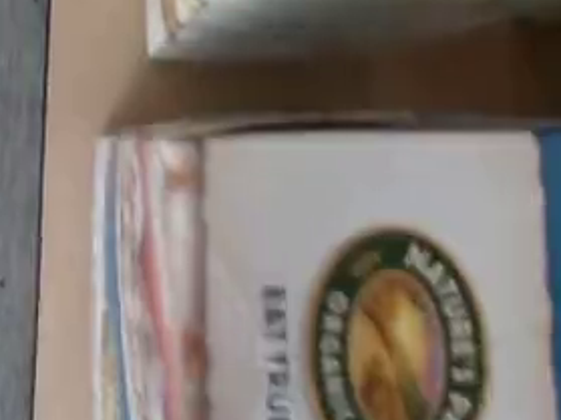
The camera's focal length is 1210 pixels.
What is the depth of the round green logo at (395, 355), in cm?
14.7
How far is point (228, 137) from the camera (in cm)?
14.9
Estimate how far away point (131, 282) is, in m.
0.22
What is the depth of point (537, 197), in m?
0.15
